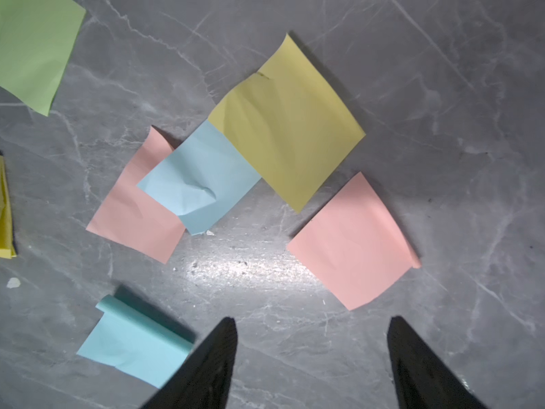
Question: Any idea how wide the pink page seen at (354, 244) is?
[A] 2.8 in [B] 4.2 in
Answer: [A] 2.8 in

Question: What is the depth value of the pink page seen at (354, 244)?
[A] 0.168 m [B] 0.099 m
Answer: [A] 0.168 m

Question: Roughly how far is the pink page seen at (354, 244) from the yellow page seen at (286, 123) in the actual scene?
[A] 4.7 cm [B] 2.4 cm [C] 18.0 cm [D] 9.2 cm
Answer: [D] 9.2 cm

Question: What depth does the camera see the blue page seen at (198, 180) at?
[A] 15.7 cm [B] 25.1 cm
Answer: [A] 15.7 cm

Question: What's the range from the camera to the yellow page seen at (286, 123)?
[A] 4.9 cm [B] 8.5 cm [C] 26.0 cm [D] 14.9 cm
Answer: [D] 14.9 cm

